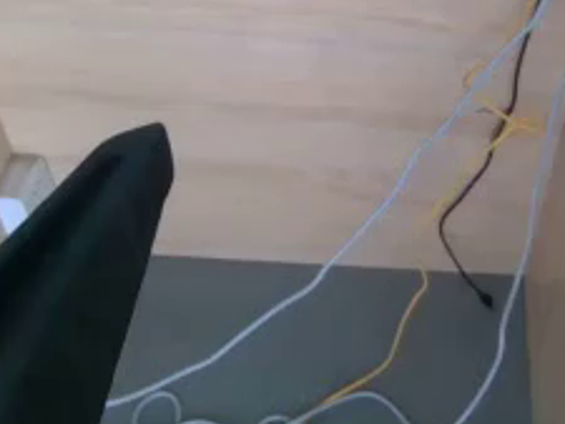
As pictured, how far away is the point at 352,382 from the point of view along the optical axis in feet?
3.817

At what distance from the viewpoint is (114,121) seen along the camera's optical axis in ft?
3.820

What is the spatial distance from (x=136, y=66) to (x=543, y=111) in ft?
1.625

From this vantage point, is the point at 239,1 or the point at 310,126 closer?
the point at 239,1

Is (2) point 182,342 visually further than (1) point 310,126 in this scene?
Yes

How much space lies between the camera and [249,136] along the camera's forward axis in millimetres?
1135

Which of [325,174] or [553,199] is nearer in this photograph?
[553,199]

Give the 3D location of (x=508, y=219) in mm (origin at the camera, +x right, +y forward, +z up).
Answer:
(311, 1158, -14)

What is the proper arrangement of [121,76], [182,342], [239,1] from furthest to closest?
[182,342]
[121,76]
[239,1]

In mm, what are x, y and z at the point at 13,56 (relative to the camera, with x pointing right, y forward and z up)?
(-317, 1099, 187)

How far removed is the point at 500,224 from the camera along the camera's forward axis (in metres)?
1.169

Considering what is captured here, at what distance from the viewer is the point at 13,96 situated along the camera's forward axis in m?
1.147

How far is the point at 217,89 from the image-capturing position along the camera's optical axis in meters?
1.084

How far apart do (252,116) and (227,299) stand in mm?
298

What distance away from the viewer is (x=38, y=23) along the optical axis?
105.5cm

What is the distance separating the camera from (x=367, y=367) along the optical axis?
3.856 feet

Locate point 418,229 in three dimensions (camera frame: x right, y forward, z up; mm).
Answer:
(192, 1206, -28)

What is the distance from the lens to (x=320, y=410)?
1144 mm

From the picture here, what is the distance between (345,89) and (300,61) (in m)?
0.065

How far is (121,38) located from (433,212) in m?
0.462

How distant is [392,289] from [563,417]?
36.9cm

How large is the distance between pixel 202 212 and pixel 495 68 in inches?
18.97

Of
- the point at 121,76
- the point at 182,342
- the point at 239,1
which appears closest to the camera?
the point at 239,1
